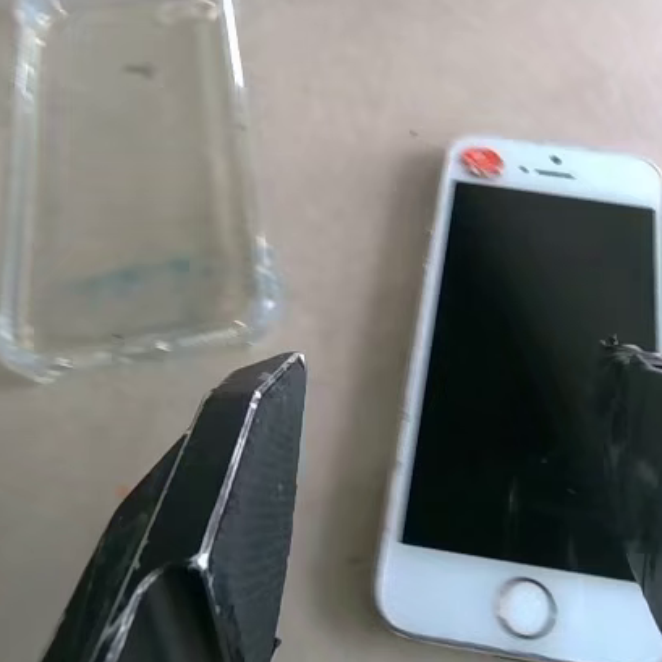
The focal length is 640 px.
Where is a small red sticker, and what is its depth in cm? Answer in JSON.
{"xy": [484, 162], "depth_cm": 16.3}
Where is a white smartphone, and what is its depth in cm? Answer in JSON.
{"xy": [502, 562], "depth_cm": 11.9}
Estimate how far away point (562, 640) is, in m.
0.114
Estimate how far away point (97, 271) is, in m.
0.154
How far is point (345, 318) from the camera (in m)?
0.150
